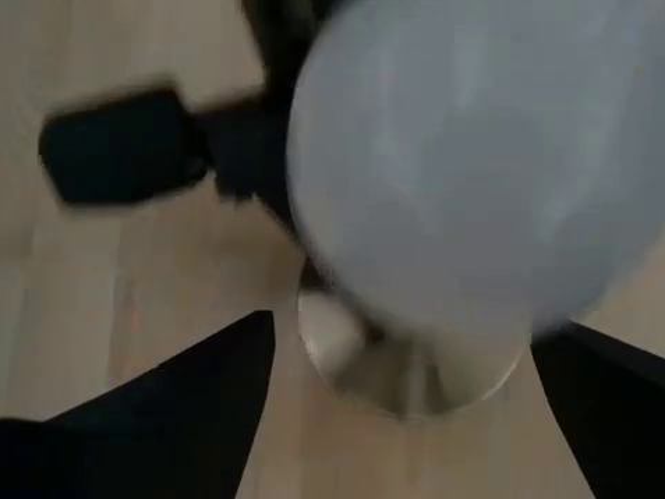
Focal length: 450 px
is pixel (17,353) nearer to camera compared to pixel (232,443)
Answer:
no
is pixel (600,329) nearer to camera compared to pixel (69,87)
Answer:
yes
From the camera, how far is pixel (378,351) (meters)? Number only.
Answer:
0.192
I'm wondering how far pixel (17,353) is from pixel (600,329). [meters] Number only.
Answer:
0.258
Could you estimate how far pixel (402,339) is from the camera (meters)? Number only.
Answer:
0.193
